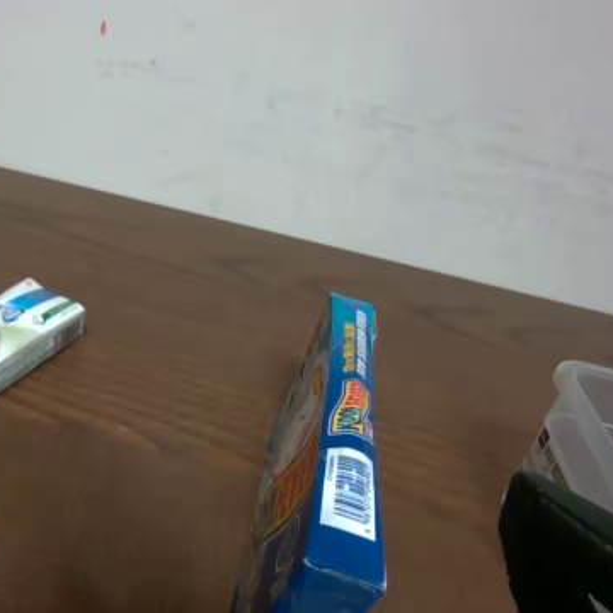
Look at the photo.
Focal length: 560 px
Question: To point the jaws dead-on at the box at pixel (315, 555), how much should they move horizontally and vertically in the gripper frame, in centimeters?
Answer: 2.6 centimeters to the right; 6.1 centimeters down

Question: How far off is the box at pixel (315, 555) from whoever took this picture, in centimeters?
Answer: about 15.8 centimeters

